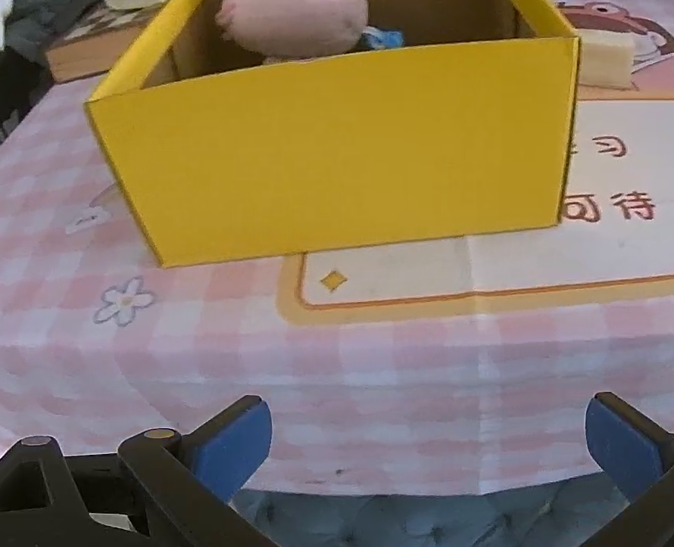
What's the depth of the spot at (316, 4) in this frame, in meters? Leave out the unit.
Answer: 0.337
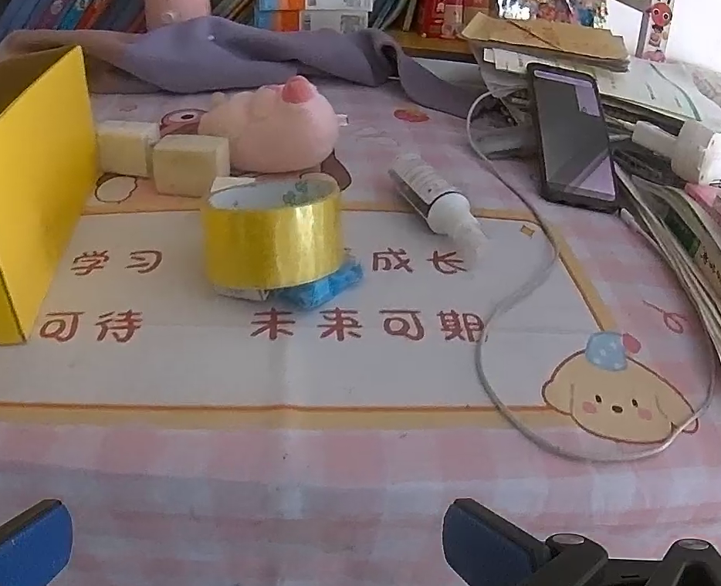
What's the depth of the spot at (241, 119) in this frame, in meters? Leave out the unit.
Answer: 0.420
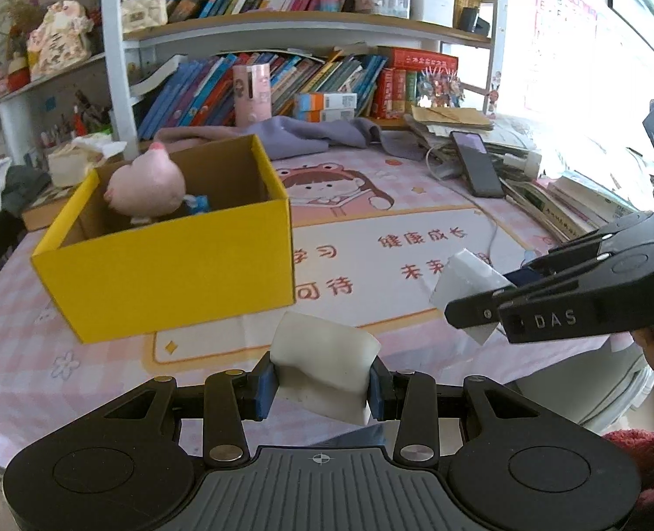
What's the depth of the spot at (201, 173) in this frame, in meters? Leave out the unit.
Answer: 0.406
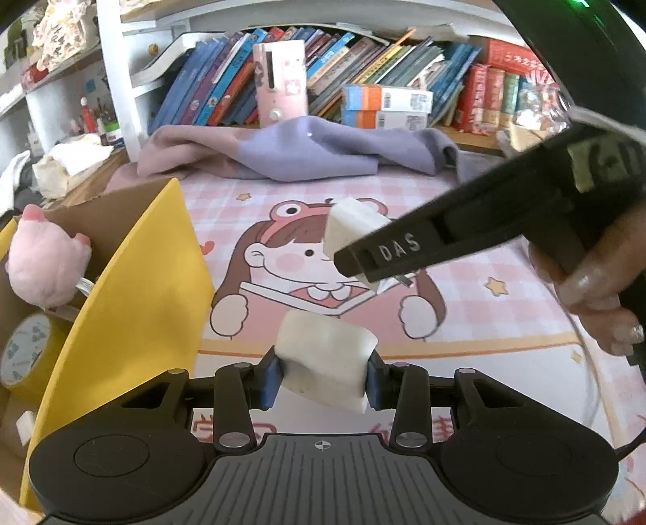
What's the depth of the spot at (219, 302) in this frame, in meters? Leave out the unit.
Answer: 0.257
